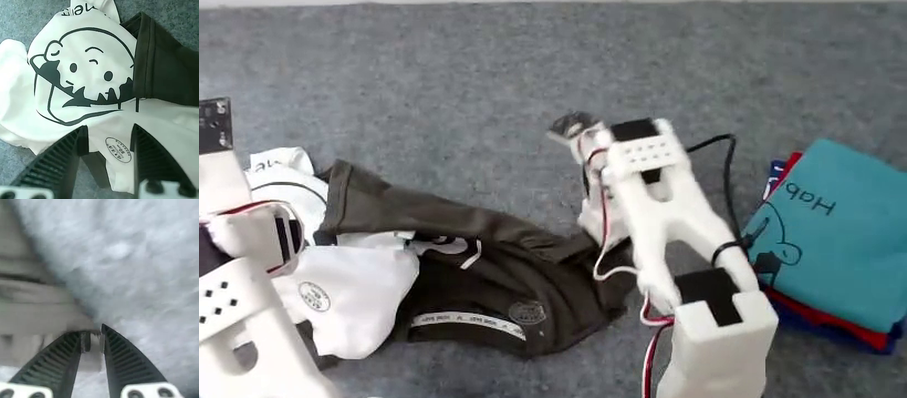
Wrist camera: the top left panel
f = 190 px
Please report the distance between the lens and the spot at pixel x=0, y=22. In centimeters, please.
20.7 cm.
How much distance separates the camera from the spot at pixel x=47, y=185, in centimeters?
8.2 cm.
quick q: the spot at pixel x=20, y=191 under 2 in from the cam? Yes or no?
No.
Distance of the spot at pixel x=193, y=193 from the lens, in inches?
3.0 in.
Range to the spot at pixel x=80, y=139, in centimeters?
11.8 cm.
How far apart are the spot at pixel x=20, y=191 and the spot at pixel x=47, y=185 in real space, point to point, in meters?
0.012 m.
